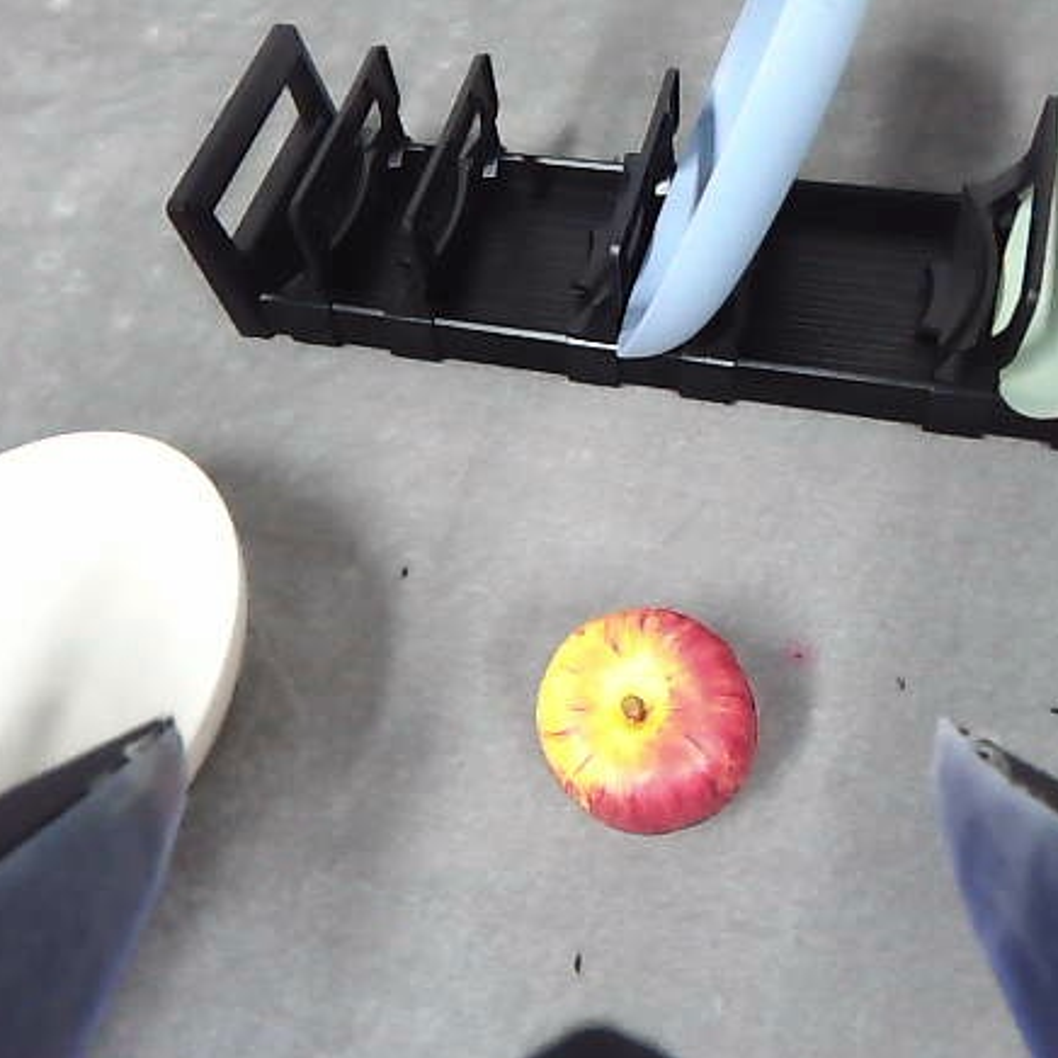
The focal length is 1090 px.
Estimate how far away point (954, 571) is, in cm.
41.3
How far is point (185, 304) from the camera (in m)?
0.526
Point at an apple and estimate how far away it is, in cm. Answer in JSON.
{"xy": [649, 724], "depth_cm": 33.8}
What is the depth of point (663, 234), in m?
0.458
